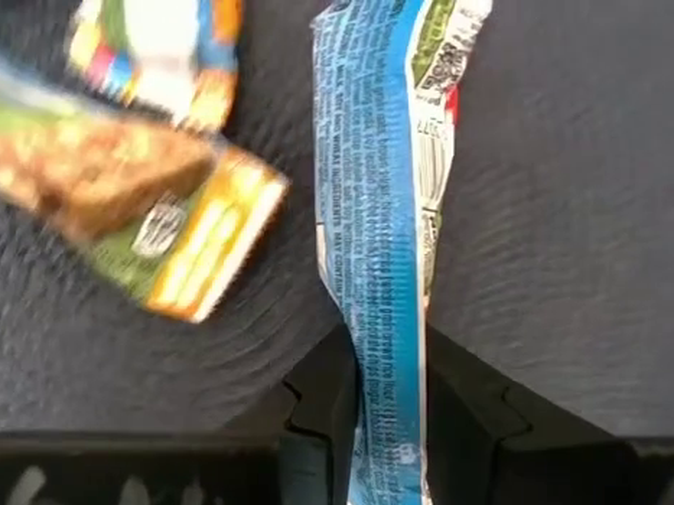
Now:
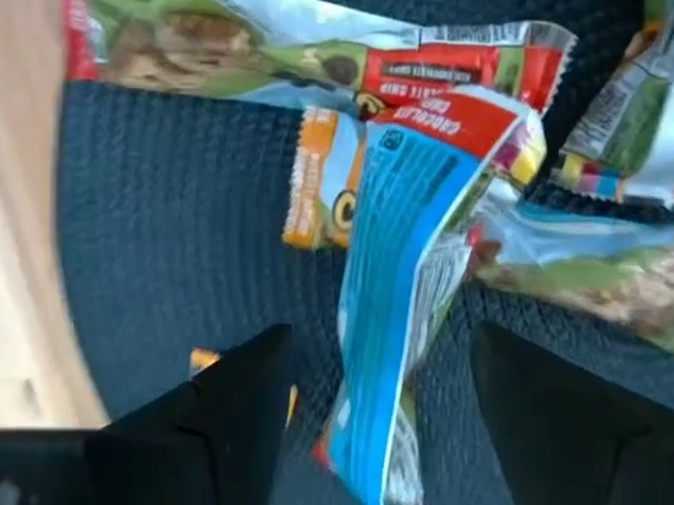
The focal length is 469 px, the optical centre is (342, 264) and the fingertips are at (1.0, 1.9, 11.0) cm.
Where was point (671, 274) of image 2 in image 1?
[89, 159]
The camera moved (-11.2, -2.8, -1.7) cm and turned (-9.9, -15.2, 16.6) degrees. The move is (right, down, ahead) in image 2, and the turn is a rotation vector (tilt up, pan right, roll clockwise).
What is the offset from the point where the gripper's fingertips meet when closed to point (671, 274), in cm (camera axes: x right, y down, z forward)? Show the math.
Match in image 1: (89, 159)
Lens distortion: small
Without the rotation = (89, 159) rotated by (9.9, 15.2, -16.6) degrees = (196, 143)
Shift in x = 196 - 671 = -475 px
Pixels from centre = 196 - 342 = -146 px
Depth = (focal length · move right - pixels from centre · move ahead) / shift = (469 · (-11.2) - (-146) · (-1.7)) / (-475) = (-5252.8 - 248.2) / (-475) = -5501 / (-475) = 11.6 cm
Right of the camera = (x - centre x) · depth / focal length = (671 - 342) · 11.6 / 469 = 8.1 cm
Down from the camera = (y - centre y) · depth / focal length = (274 - 264) · 11.6 / 469 = 0.2 cm
From the fingertips = (right, down, depth) - fingertips = (8.1, 0.2, 11.6) - (1.0, 1.9, 11.0) = (7.1, -1.7, 0.6) cm
Is that point where the fingertips would close? no
